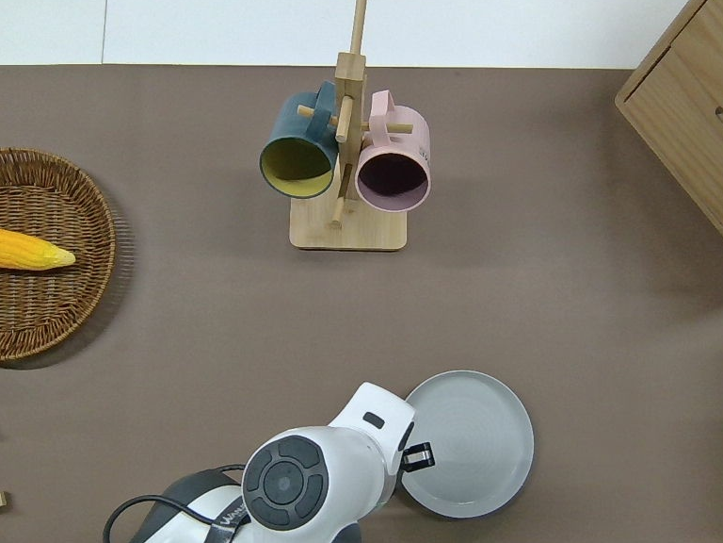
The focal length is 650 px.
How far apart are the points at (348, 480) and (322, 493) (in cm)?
3.4
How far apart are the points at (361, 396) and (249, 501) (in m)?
0.18
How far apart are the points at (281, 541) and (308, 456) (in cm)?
6.5
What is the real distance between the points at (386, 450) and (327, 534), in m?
0.12
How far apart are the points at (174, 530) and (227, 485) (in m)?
0.06
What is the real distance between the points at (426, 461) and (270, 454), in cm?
27.3
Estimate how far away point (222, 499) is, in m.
0.56
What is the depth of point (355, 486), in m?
0.53
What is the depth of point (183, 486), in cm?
56.6
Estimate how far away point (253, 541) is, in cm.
50.3
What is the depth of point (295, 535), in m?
0.49
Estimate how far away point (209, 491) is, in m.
0.57
